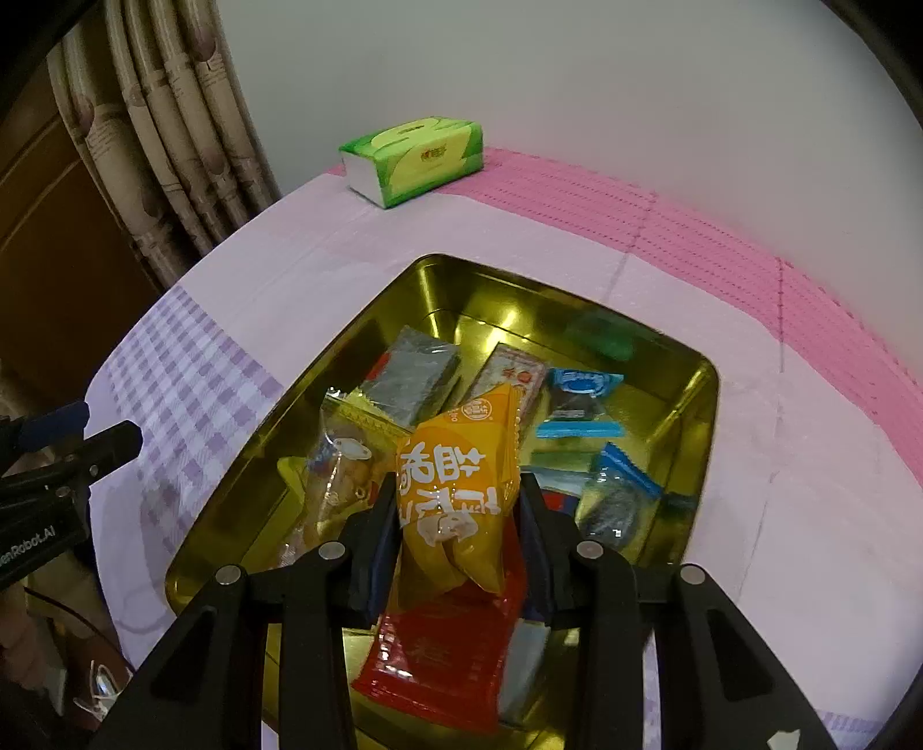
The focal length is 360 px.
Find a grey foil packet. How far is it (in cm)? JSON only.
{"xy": [413, 375], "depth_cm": 17.5}
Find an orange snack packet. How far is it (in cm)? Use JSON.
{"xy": [456, 491], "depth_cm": 9.3}
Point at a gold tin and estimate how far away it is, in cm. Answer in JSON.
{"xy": [439, 289], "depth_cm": 20.8}
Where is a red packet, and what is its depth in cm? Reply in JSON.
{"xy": [439, 658], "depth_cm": 10.4}
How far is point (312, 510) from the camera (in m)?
0.129
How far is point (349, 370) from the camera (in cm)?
17.8
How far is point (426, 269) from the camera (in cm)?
19.5
